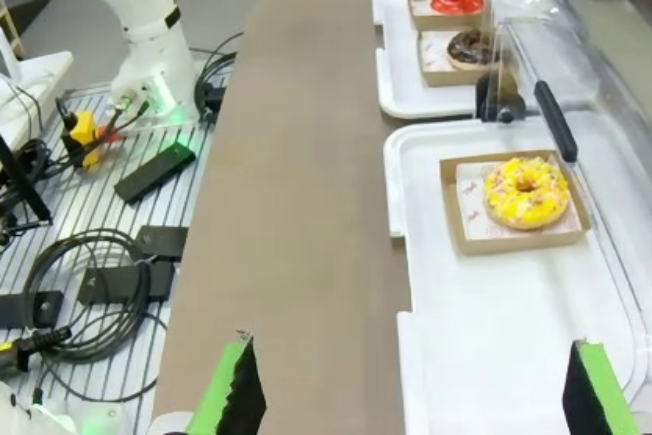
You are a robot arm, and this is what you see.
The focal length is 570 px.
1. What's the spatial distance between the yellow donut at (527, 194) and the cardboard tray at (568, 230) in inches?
2.3 inches
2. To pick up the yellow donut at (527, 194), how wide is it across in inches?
3.6 inches
